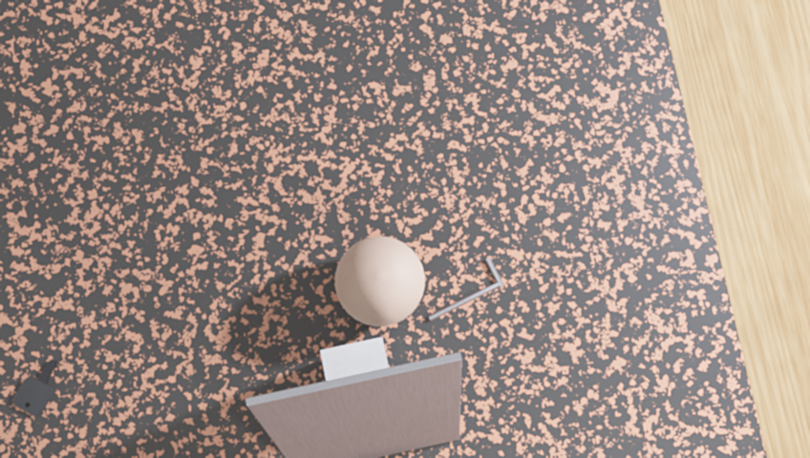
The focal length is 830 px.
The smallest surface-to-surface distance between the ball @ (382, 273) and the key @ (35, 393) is 22.3 cm.
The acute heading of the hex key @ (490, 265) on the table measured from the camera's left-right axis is 26 deg.
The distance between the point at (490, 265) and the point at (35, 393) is 36.0 cm.
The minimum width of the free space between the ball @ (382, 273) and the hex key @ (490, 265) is 2.0 cm.
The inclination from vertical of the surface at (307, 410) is 19 deg.
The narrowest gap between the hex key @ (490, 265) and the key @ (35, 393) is 28.7 cm.
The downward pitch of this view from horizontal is 80 deg.
